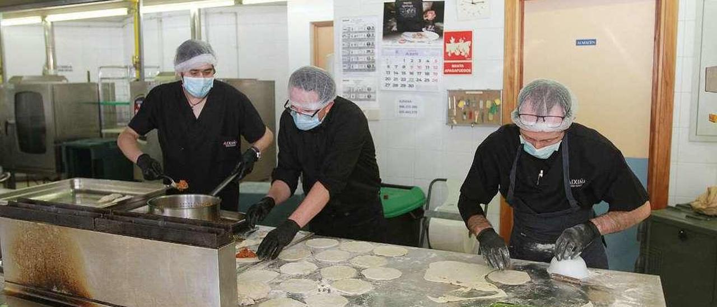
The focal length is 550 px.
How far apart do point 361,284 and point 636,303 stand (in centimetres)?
92

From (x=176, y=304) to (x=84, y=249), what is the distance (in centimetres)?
36

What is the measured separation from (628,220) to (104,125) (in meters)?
6.57

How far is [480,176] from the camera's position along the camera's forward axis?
8.21 feet

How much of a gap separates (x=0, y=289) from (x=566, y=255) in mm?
2002

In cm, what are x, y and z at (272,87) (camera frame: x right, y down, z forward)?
(-93, -71, 599)

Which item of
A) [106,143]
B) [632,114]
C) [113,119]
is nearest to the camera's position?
[632,114]

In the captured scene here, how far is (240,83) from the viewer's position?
546 centimetres

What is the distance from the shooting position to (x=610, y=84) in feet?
12.5

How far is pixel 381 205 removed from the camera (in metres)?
3.00

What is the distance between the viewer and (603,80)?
12.6 ft

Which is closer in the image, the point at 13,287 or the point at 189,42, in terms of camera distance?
the point at 13,287

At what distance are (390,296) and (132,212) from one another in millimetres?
884

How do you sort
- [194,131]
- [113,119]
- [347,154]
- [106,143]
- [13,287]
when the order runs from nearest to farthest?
[13,287], [347,154], [194,131], [106,143], [113,119]

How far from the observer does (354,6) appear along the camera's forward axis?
4.34m

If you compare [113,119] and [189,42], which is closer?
[189,42]

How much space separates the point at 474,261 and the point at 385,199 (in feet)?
5.28

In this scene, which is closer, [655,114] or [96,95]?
[655,114]

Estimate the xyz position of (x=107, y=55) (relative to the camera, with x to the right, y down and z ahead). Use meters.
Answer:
(-4.12, -1.62, 9.11)

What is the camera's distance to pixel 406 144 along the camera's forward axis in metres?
4.32

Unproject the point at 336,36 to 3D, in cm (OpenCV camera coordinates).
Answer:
(-17, -93, 443)

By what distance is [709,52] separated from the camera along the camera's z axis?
3.43 meters

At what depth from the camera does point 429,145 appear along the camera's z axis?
425 centimetres
